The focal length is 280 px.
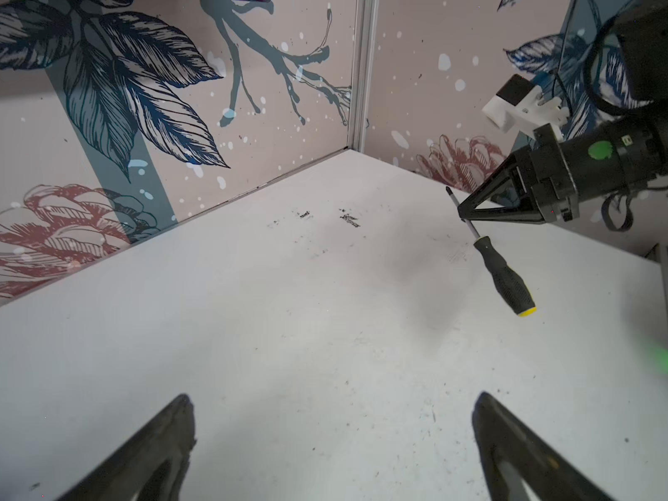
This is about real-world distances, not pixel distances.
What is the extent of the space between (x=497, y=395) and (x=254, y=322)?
0.302 metres

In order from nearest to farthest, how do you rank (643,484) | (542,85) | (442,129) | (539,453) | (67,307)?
1. (539,453)
2. (643,484)
3. (67,307)
4. (542,85)
5. (442,129)

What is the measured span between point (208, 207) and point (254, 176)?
132 millimetres

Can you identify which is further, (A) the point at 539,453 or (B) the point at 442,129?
(B) the point at 442,129

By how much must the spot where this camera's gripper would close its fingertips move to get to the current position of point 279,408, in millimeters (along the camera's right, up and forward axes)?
(-55, -106, 204)

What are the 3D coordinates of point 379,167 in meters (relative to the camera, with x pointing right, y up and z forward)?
(0.122, 0.208, 0.752)

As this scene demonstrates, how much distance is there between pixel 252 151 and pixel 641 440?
725 millimetres

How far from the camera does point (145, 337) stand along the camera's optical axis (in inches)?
13.79

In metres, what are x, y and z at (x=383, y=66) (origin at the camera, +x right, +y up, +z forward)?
(0.130, 0.457, 0.738)

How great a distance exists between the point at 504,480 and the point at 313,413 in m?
0.247

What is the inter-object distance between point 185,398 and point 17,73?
48.9 centimetres

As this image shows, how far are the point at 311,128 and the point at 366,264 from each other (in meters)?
0.443

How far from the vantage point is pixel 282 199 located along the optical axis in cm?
60.8

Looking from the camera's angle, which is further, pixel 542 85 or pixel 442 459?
pixel 542 85

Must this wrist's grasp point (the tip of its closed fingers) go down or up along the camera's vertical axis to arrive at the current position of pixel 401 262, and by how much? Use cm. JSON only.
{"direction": "up", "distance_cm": 3.1}

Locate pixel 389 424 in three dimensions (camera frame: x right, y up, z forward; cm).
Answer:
(5.7, -16.7, 29.4)

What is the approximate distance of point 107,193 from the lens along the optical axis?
0.457 m

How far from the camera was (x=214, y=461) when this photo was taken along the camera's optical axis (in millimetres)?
263

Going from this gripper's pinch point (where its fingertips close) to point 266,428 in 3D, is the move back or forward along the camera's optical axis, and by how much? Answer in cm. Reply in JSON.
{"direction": "forward", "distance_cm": 18.9}

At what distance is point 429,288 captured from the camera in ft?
1.436

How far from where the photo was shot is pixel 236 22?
1.658ft

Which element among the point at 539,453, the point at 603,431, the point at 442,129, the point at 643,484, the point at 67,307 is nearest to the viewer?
the point at 539,453

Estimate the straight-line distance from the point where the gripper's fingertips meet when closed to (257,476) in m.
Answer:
0.224

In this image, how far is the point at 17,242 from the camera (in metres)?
0.394

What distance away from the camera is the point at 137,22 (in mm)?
403

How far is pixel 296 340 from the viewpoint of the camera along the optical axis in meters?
0.360

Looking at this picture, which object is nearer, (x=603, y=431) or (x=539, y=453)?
(x=539, y=453)
